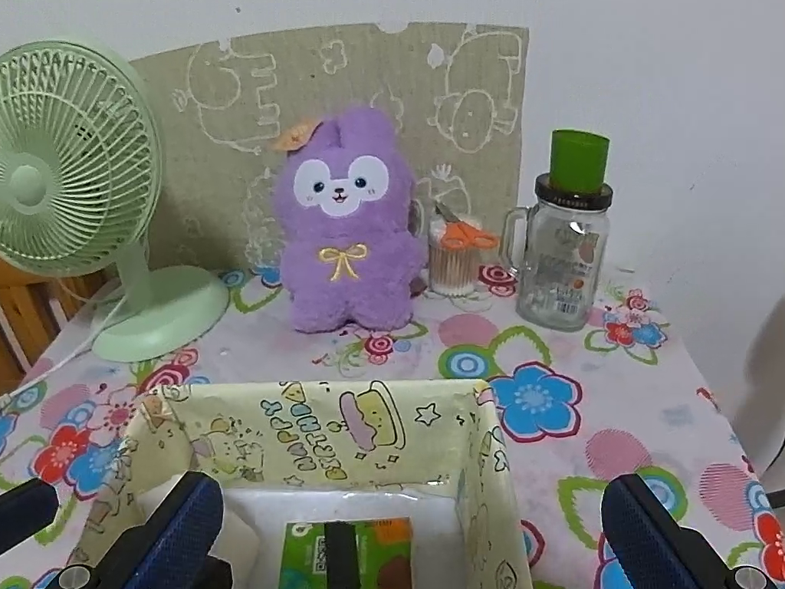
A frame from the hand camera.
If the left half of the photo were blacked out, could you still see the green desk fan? no
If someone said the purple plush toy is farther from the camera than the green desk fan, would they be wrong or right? right
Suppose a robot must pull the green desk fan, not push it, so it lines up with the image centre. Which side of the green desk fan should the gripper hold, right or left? right
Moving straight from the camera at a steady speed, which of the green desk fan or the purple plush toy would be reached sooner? the green desk fan
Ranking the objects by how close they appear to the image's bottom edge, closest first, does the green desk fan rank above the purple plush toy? no
